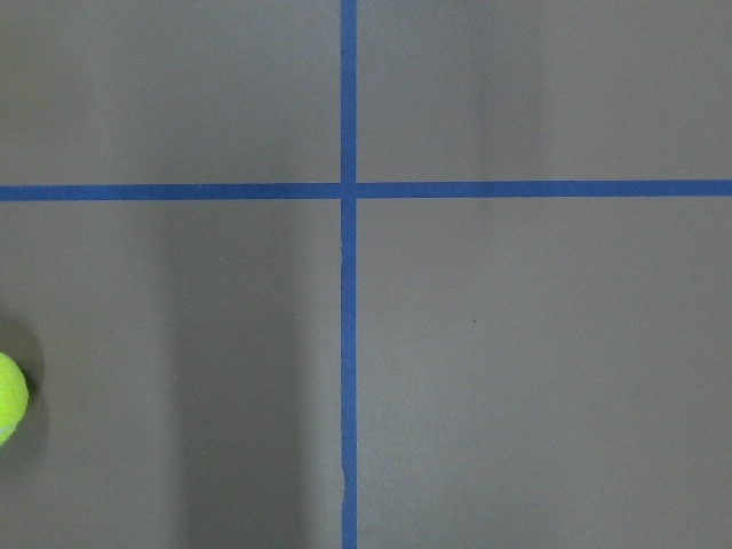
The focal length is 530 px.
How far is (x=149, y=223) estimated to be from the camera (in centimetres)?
34.2

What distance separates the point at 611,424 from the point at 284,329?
0.727ft

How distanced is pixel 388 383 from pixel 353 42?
8.60 inches

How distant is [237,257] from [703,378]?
1.021ft

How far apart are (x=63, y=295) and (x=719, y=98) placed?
1.435ft

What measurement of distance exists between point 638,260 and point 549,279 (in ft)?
0.189

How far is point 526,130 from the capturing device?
332 millimetres

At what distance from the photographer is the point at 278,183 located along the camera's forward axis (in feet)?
1.107

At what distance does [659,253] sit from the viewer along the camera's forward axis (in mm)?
335

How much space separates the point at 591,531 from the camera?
34.8cm

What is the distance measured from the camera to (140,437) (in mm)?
351

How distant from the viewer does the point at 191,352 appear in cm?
34.7

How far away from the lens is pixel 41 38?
33.6 cm

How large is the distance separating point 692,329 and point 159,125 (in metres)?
0.366

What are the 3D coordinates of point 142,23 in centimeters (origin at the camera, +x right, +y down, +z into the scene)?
(-14.2, -15.8, 33.3)

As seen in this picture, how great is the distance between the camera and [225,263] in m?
0.342

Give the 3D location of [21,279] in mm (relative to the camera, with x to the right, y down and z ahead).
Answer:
(-227, 5, 346)

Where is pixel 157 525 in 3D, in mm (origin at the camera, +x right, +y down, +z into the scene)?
(-141, 171, 355)
